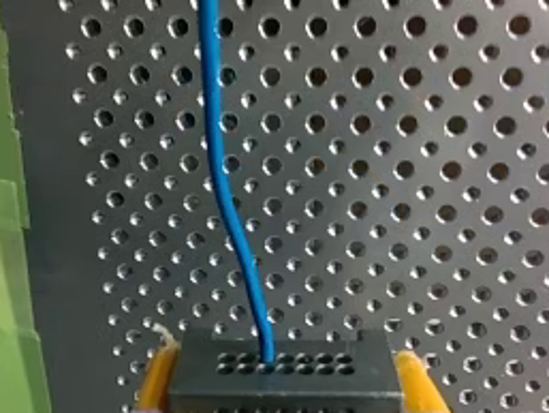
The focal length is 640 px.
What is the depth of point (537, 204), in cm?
28.5
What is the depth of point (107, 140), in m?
0.307
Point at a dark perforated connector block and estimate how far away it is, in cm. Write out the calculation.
Pixel: (327, 392)
Edge pixels: (174, 383), (398, 383)
Apparent span = 398 - 174 = 224 px
Actual span: about 4.3 cm
Depth = focal length * actual span / apparent span = 640 * 4.3 / 224 = 12.3 cm
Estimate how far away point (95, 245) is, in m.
0.334
